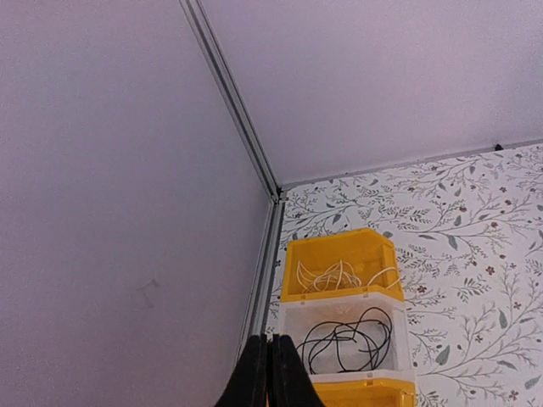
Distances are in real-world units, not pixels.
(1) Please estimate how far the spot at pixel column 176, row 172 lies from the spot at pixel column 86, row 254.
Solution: 198 mm
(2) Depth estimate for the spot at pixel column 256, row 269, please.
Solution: 624 mm
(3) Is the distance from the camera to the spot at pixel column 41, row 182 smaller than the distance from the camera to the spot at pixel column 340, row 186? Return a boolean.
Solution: true
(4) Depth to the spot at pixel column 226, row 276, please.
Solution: 505 mm
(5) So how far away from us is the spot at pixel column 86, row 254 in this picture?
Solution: 250 mm
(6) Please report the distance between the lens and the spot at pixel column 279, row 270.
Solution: 549 mm
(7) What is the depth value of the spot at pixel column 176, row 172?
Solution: 417 mm
